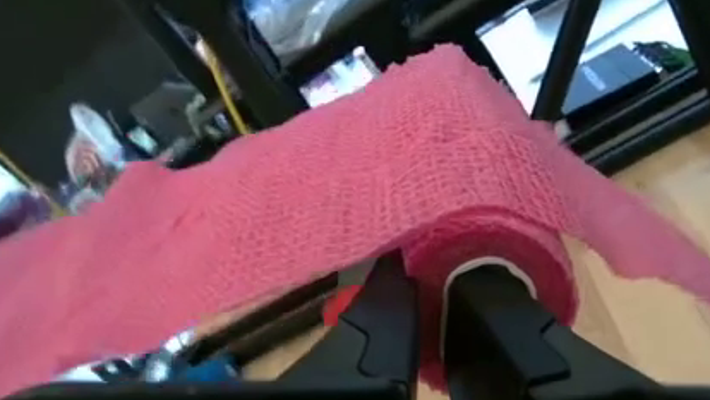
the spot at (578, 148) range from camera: 592 millimetres
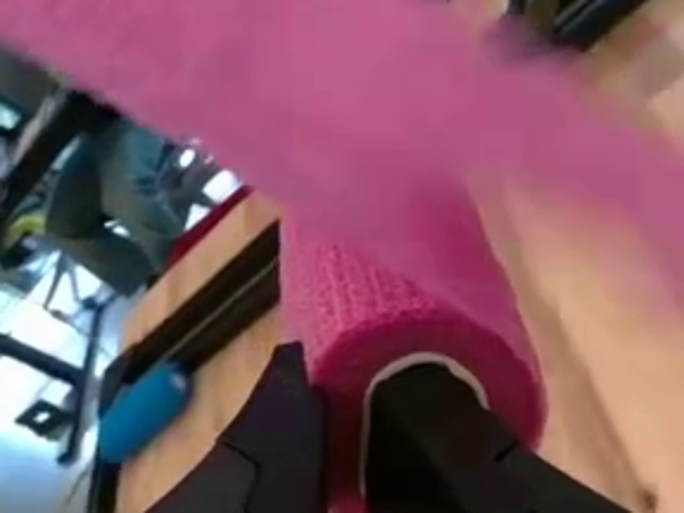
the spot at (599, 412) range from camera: 380 millimetres
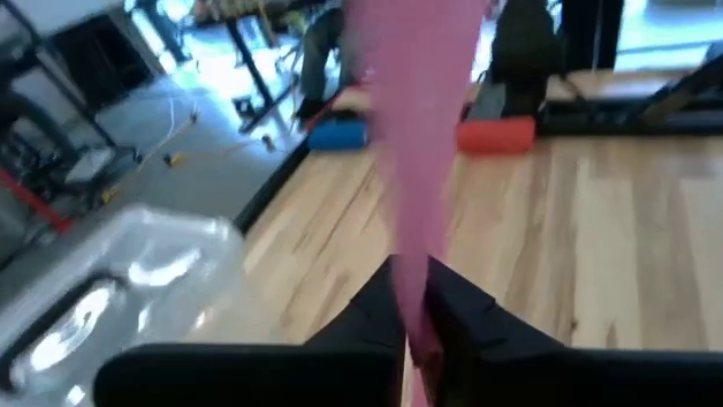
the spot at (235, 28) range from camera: 2849 millimetres
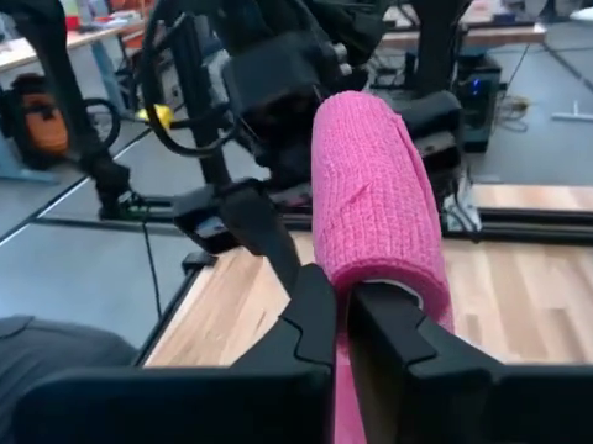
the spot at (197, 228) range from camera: 263 millimetres
